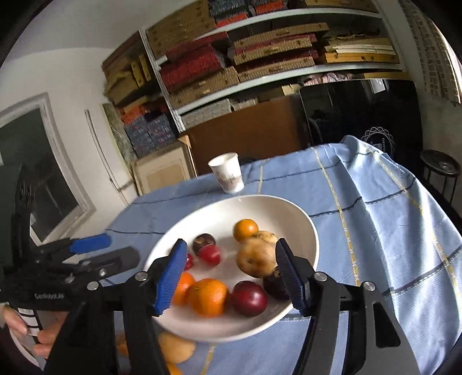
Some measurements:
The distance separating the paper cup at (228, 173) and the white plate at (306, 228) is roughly 247 mm.
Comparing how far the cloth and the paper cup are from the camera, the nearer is the cloth.
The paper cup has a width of 62 mm.
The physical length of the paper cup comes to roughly 108 mm.
